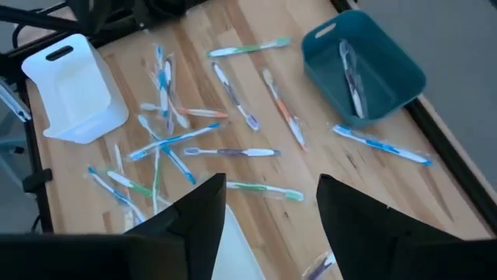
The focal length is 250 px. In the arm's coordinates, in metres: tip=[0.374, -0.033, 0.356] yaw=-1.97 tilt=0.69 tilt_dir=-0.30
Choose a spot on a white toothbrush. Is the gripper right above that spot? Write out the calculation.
White toothbrush: at (252, 123)
Where the gripper would land: (271, 215)
Gap right in the picture ≈ -0.033 m
Gap up in the picture ≈ 0.177 m
Picture right, in the arm's axes = (cos(yaw), sin(yaw)) = (cos(-1.97), sin(-1.97)) = (-0.389, -0.921)
Picture up, in the arm's axes = (-sin(yaw), cos(yaw)) = (0.921, -0.389)
Move = gap right · picture right + gap up · picture up = -0.033 · (-0.389, -0.921) + 0.177 · (0.921, -0.389) = (0.176, -0.038) m
Goal = tip + move = (0.374, -0.033) + (0.176, -0.038) = (0.550, -0.071) m
Length of the move = √(0.176² + (-0.038)²) = 0.180 m
Lined up (within 0.02 m)? 0.180 ≥ 0.02, so no
